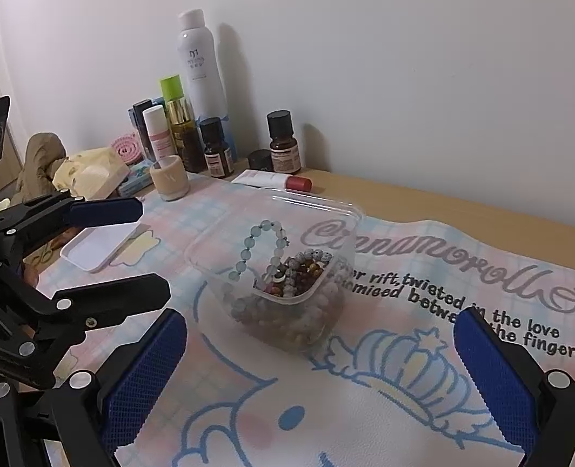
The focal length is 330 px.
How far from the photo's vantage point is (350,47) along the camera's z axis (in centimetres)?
33.0

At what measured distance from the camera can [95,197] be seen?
426 mm

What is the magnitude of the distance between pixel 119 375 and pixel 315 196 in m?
0.328

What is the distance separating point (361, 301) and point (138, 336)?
183 millimetres

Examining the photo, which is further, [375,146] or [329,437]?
[375,146]

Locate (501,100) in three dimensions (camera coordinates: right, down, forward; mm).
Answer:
(211, -133, 263)

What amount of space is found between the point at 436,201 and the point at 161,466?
1.157ft

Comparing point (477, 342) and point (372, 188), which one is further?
point (372, 188)

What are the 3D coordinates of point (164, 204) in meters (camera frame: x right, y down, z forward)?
(-0.165, -0.037, 0.420)

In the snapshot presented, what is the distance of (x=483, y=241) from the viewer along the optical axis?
0.892 feet

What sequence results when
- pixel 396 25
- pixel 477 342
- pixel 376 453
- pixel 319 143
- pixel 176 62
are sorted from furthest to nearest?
pixel 176 62 → pixel 319 143 → pixel 396 25 → pixel 376 453 → pixel 477 342

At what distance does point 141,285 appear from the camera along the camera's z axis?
0.440ft

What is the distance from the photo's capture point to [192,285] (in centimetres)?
28.7

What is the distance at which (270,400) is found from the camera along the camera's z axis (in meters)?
0.192

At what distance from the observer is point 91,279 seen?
31.4 cm

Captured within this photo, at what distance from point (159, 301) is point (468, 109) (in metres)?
0.328

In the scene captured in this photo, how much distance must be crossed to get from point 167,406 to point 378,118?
0.356m

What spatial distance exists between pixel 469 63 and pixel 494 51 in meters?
0.030

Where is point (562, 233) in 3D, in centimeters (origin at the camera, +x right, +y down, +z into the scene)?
(28.0, 0.3, 25.6)

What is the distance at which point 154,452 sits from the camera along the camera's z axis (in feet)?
0.545

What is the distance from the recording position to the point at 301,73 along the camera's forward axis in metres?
0.387

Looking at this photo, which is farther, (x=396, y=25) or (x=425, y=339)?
(x=396, y=25)

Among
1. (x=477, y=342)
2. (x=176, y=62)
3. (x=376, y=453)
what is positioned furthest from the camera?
(x=176, y=62)
